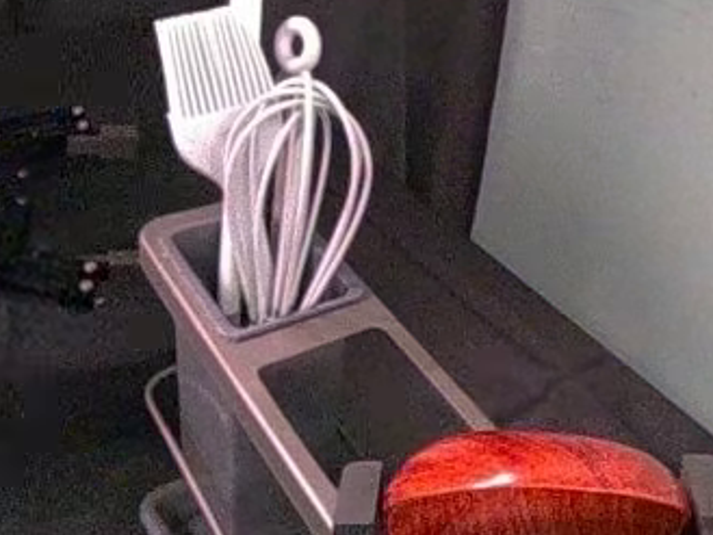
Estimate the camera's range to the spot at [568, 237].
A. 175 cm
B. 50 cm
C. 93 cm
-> C. 93 cm
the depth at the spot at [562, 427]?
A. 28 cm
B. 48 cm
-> B. 48 cm
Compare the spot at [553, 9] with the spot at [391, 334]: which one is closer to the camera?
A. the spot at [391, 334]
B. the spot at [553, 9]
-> A. the spot at [391, 334]
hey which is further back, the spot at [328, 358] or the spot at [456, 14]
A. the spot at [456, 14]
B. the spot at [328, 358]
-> A. the spot at [456, 14]
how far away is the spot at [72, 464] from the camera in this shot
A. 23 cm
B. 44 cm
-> B. 44 cm
